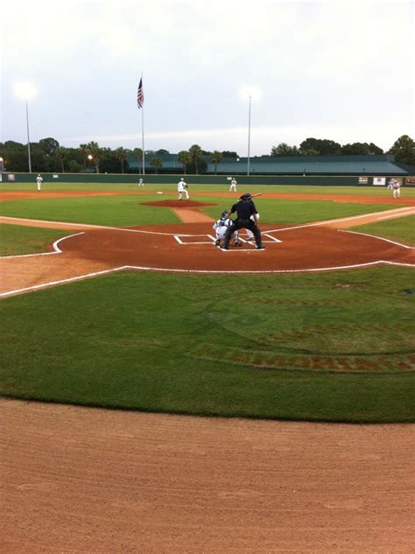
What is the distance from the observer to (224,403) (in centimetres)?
520

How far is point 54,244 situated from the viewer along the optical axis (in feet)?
52.4

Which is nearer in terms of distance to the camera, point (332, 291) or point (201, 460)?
point (201, 460)

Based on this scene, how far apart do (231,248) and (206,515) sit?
12054 mm

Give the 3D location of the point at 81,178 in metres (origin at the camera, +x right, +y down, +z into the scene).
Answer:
(-19.47, -15.19, 73.56)

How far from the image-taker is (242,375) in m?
5.88

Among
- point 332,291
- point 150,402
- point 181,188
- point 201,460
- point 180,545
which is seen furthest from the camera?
point 181,188

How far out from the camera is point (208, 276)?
448 inches

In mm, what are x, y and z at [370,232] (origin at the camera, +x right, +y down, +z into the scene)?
(6648, -1818, 19328)

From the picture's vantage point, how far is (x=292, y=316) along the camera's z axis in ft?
27.0

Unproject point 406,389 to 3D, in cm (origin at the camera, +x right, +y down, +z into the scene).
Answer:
(232, 131, 554)

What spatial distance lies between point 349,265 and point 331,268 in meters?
0.63

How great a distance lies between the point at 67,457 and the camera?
14.0 feet

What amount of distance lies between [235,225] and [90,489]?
11509 mm

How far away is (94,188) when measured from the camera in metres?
59.3

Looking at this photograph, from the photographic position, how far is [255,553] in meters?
3.22

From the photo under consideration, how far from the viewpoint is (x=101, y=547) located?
324cm

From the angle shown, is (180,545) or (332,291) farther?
(332,291)

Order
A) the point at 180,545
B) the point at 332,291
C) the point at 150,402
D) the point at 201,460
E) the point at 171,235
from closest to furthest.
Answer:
the point at 180,545
the point at 201,460
the point at 150,402
the point at 332,291
the point at 171,235

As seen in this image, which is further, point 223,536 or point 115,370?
point 115,370

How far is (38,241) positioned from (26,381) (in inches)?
468

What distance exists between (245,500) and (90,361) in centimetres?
314

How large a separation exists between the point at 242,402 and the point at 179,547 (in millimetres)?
2110
